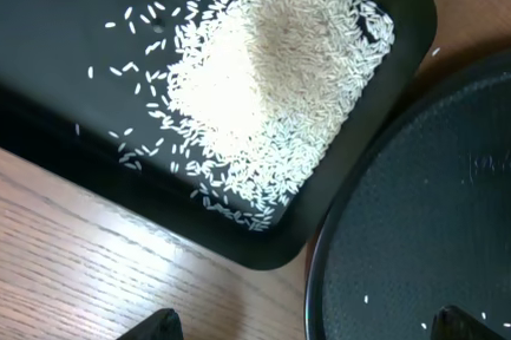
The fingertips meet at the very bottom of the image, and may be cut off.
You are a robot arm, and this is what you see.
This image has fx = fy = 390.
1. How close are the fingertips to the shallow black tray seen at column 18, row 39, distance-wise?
From the fingertips, the distance to the shallow black tray seen at column 18, row 39 comes to 0.230 metres.
